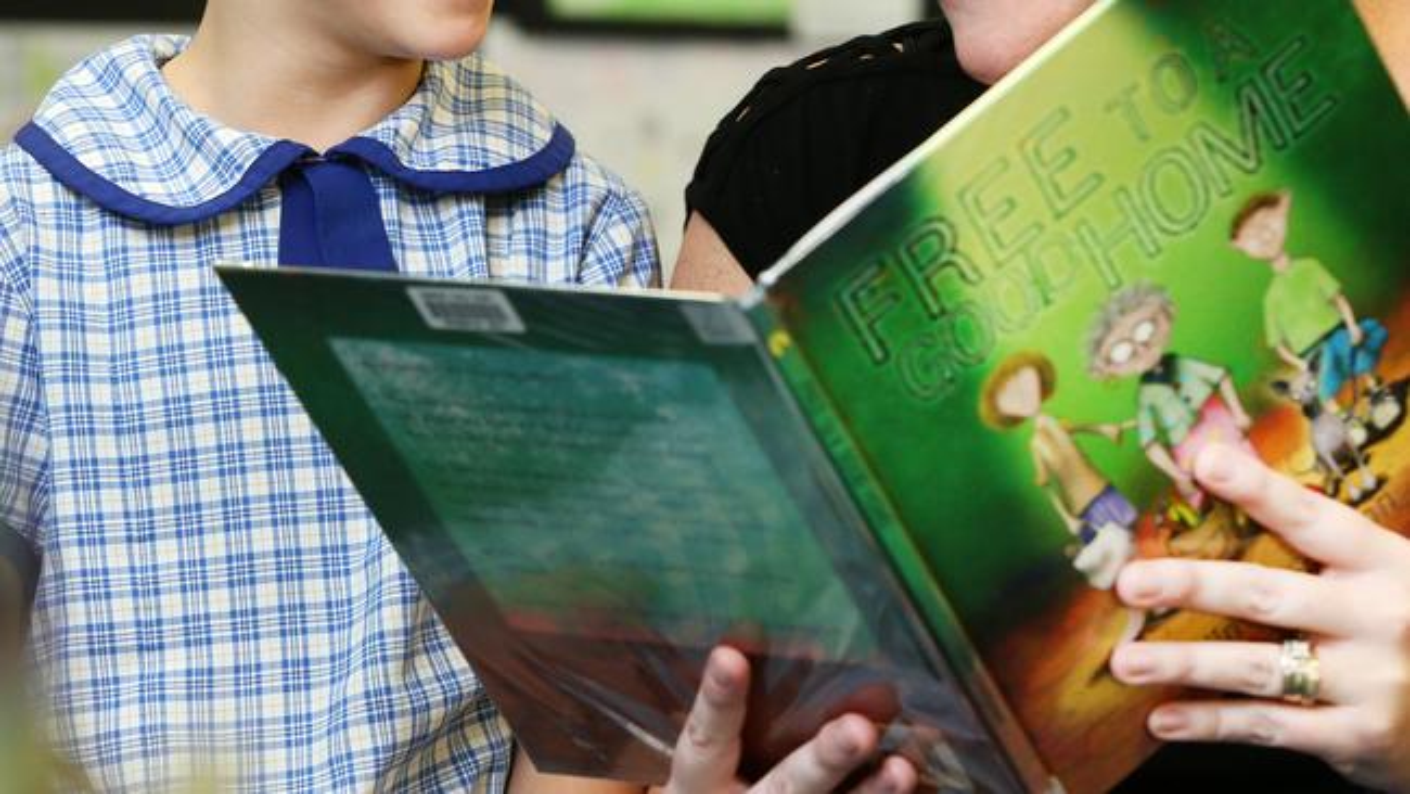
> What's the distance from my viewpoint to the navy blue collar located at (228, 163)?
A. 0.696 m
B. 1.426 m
B
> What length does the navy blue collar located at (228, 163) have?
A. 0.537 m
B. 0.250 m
B
